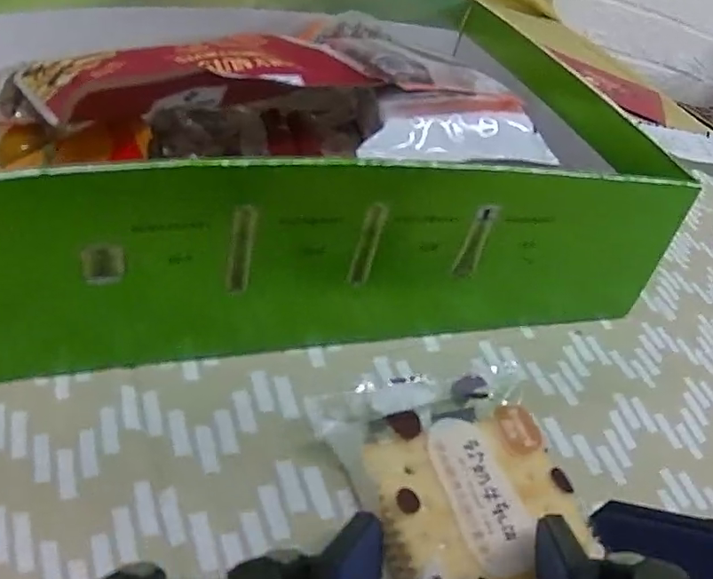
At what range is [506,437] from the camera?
16.9cm

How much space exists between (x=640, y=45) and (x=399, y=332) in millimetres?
821

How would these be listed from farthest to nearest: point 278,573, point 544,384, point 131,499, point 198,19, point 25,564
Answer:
point 198,19, point 544,384, point 131,499, point 25,564, point 278,573

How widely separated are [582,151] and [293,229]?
16.4cm

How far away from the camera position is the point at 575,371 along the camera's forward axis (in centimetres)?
23.2

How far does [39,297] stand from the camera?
0.540 feet

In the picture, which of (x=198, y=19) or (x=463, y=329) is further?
(x=198, y=19)

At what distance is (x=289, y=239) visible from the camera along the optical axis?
0.180 meters

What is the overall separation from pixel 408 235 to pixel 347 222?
21 mm

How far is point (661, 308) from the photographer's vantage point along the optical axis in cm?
27.8

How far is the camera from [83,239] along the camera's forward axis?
158mm

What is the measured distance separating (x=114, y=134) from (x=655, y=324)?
0.757 ft

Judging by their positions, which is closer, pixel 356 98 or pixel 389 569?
pixel 389 569

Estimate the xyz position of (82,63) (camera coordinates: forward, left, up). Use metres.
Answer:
(0.237, 0.112, 0.091)

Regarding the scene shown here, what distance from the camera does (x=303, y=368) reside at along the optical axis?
8.17 inches

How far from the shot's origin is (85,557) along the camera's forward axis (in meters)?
0.145

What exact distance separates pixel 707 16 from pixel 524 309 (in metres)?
0.867

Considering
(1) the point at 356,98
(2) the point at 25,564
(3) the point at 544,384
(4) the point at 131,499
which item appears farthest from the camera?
(1) the point at 356,98

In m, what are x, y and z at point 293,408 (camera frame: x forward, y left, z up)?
(0.194, 0.019, -0.035)

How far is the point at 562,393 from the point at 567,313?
0.130 feet

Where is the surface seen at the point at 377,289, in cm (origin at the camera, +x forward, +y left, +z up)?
(20.5, -0.7, 0.0)

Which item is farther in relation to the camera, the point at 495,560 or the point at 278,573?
the point at 495,560

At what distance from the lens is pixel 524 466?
0.534ft
